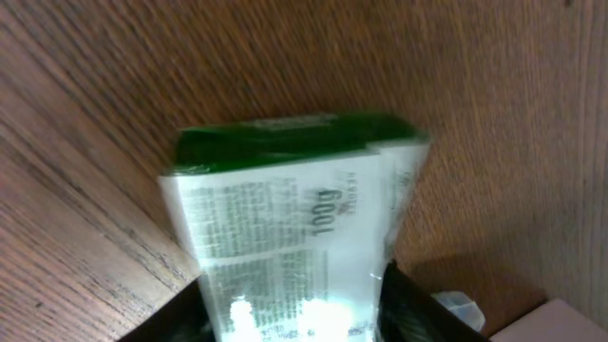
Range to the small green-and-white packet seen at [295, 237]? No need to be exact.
Approx. 7 cm.

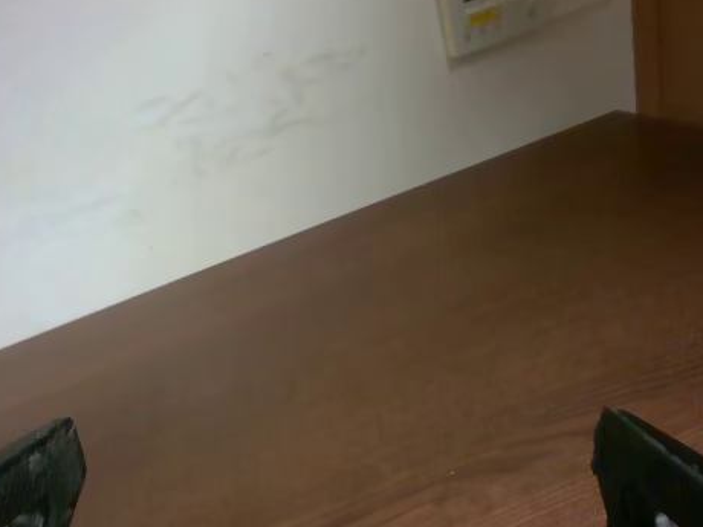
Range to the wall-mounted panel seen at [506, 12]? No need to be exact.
Approx. 59 cm.

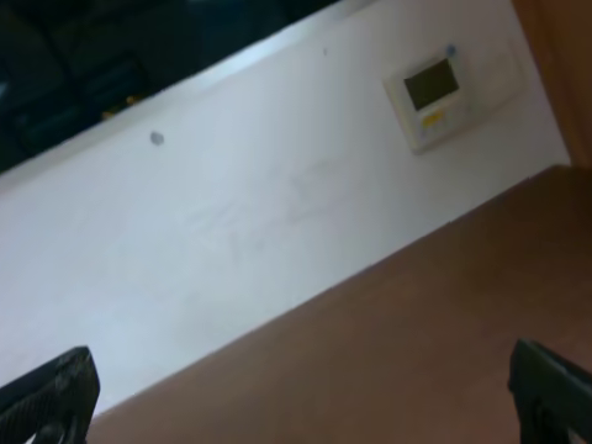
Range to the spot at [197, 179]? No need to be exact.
Approx. 59 cm.

